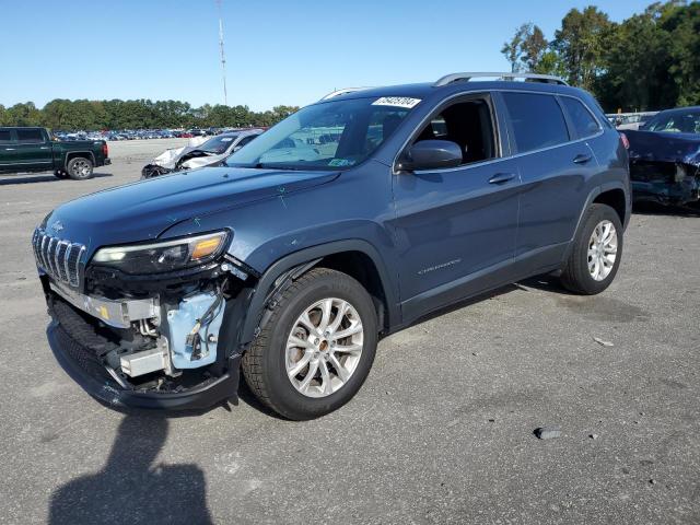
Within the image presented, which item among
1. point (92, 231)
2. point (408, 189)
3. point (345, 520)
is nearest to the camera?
point (345, 520)

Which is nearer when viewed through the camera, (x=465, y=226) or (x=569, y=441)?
(x=569, y=441)

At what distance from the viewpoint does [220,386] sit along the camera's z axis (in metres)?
2.76

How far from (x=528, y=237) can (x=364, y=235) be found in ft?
5.59

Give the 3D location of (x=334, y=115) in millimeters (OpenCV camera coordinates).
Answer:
(-117, -1085, 4254)

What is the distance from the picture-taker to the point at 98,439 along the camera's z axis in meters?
3.10

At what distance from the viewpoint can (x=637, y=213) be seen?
1004cm

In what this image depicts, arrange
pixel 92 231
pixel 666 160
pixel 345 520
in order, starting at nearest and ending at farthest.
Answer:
pixel 345 520 < pixel 92 231 < pixel 666 160

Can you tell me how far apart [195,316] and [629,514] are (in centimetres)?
208

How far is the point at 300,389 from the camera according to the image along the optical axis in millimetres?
3098

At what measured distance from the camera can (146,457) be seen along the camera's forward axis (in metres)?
2.92

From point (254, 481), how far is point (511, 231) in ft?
8.27

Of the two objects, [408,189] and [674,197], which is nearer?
[408,189]

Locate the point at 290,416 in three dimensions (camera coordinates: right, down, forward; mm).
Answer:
(-322, 830, 3113)

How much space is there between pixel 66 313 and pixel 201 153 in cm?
1014

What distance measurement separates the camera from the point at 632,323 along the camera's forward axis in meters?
4.62

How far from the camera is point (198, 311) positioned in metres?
2.73

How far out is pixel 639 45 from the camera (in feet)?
171

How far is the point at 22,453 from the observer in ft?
9.80

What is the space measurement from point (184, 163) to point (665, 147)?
28.9 ft

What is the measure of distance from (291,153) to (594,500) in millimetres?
2775

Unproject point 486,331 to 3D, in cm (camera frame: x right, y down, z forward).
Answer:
(106, 54, 447)

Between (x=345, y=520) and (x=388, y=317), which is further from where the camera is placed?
(x=388, y=317)
